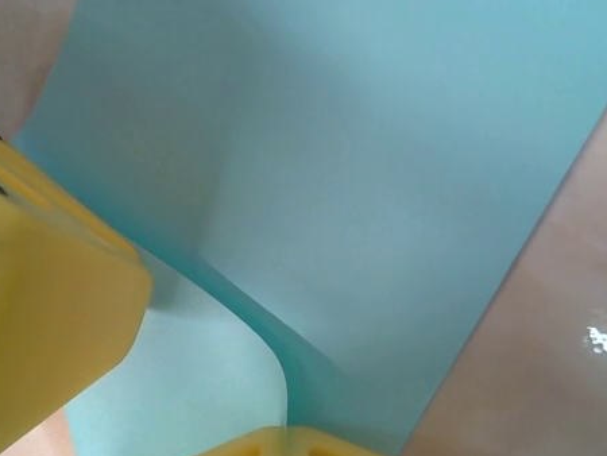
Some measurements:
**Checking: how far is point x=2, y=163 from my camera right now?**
6.7 centimeters

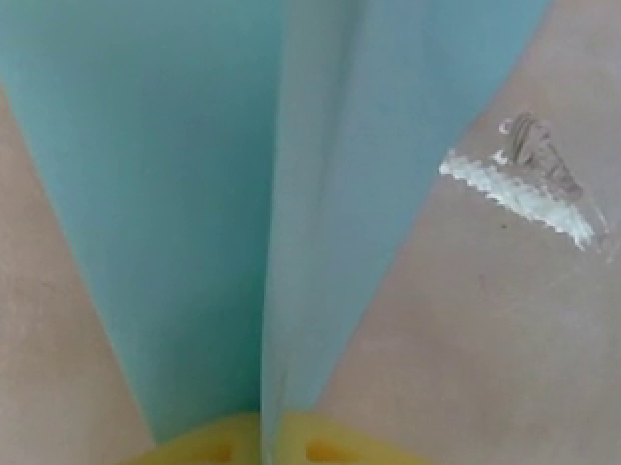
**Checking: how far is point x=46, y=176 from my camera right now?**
8.9 centimeters

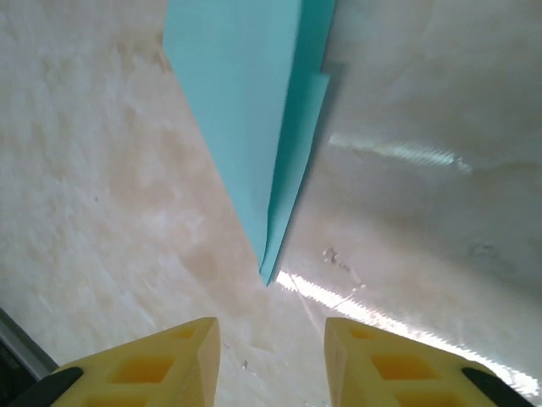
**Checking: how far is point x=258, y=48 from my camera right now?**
14.5 centimeters

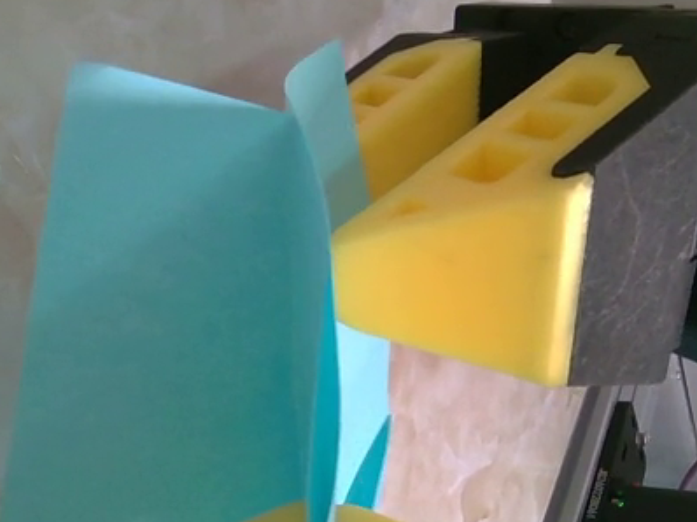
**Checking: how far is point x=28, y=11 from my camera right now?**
15.4 centimeters

